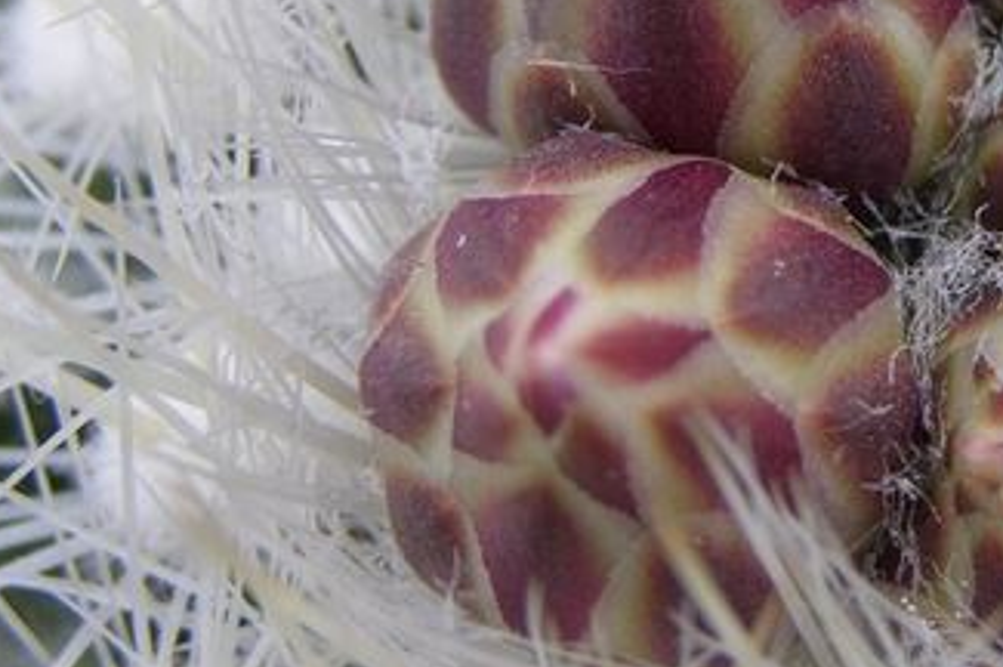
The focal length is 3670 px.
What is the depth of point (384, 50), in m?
0.168
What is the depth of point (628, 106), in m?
0.144
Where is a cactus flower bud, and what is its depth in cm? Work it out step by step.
Location: (631, 390)
Edges: (384, 464), (896, 304)
Apparent size = √((896 - 384)² + (464 - 304)²) = 536 px
Real size ≈ 2.0 cm
Distance = focal length · real size / apparent size = 3670 · 2.0 / 536 = 13.7 cm
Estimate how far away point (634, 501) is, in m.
0.135
